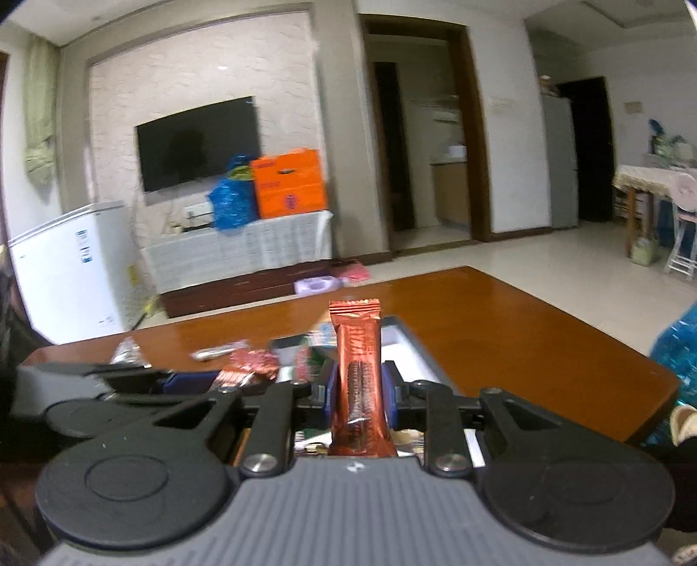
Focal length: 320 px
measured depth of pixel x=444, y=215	373 cm
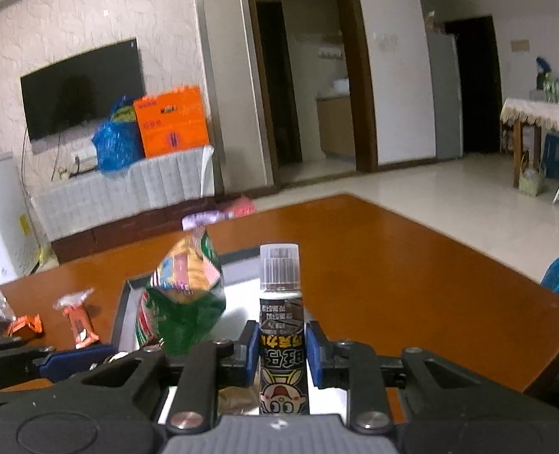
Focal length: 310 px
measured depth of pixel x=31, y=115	168 cm
